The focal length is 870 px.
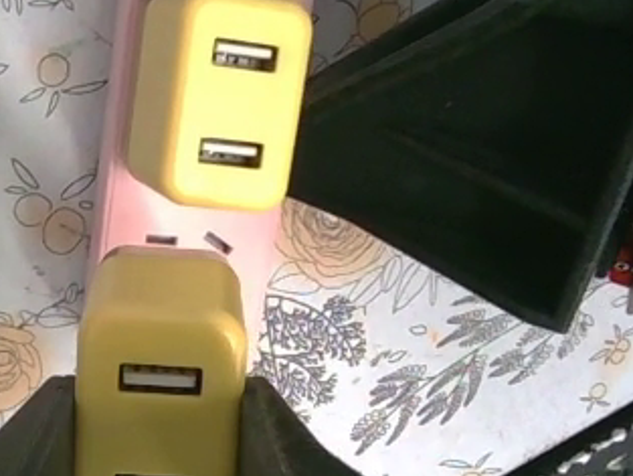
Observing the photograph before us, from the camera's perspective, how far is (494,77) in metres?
0.174

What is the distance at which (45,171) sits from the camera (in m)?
0.222

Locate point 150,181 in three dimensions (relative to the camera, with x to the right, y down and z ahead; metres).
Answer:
(-0.032, -0.011, 0.167)

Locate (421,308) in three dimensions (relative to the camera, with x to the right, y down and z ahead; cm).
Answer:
(3.0, 2.2, 27.1)

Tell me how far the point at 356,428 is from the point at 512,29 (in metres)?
0.145

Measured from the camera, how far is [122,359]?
12.5 cm

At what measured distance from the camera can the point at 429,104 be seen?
181 millimetres

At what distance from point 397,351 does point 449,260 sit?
8.6 centimetres

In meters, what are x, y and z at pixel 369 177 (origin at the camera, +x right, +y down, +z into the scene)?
(0.011, -0.013, 0.197)

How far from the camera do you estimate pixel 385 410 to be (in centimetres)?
27.4

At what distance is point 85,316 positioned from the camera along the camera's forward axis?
4.95 inches

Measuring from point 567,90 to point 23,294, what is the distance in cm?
14.3

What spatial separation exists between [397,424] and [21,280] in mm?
125

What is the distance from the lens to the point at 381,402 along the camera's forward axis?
0.896 feet

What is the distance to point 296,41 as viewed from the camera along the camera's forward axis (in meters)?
0.164

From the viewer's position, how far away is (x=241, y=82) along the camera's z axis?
0.162 metres

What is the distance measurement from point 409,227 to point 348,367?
0.269ft

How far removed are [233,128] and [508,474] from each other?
0.606 ft
